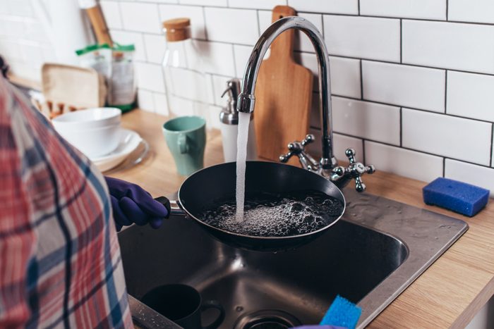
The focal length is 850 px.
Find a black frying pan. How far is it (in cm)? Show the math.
Location: (255, 182)
Edges: (157, 198), (344, 199)
Span in the image = √((344 − 157)² + (199 − 198)²) = 187 px
Real span ≈ 31.1 cm
Distance = focal length × real span / span in the image = 850 × 31.1 / 187 = 141.4 cm
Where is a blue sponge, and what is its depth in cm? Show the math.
Location: (456, 196)
Edges: (422, 189), (486, 201)
Span in the image = √((486 − 422)² + (201 − 189)²) = 65 px
Real span ≈ 10.8 cm
Distance = focal length × real span / span in the image = 850 × 10.8 / 65 = 141.2 cm
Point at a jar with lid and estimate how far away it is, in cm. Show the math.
Location: (183, 72)
Edges: (175, 18), (190, 115)
Span in the image = √((190 − 175)² + (115 − 18)²) = 98 px
Real span ≈ 20.2 cm
Distance = focal length × real span / span in the image = 850 × 20.2 / 98 = 175.2 cm
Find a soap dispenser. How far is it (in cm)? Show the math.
Location: (233, 125)
Edges: (229, 80), (236, 160)
Span in the image = √((236 − 229)² + (160 − 80)²) = 80 px
Real span ≈ 14.9 cm
Distance = focal length × real span / span in the image = 850 × 14.9 / 80 = 158.3 cm
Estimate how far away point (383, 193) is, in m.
1.49
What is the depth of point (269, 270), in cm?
155.0
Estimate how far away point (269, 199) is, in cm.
142.6
